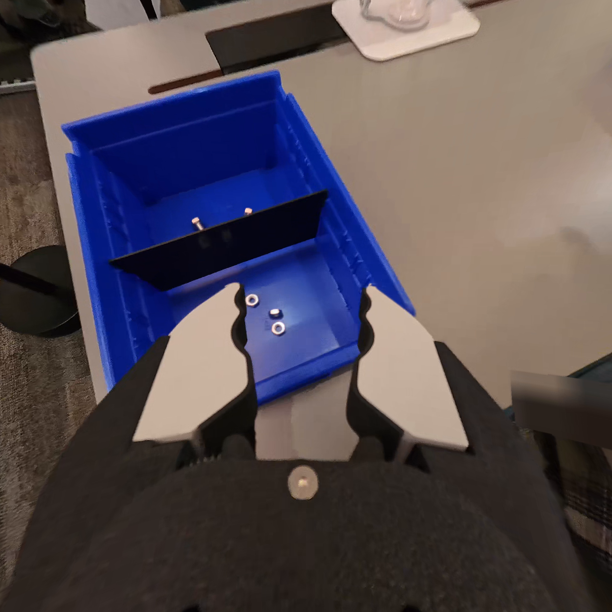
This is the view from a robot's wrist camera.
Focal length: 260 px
Report the depth value at the point at <142, 491>. (in millimetres)
The point at <142, 491> sits about 51 mm away.

what is distance of the point at <539, 153> to the camera
(in millimetres)
About 367 mm.

From where the camera stands, is the point at <344, 66> or the point at <432, 169> closer?
I'd say the point at <432, 169>.

distance camera the point at <165, 32>
(in millimetres)
Approximately 433 mm.

what is distance between the point at <432, 169> and the point at <344, 66>
(in millimetres)
My estimate is 236 mm.

camera to the point at <153, 46> distance pls
(in millimetres)
The point at <153, 46> sits about 421 mm away.

How far is the point at <555, 69> from me, looking through this camera in millimetres?
The depth is 420 mm.

what is distance between the point at <539, 153> and the point at <165, 32>
(in millimetres)
approx 624 mm

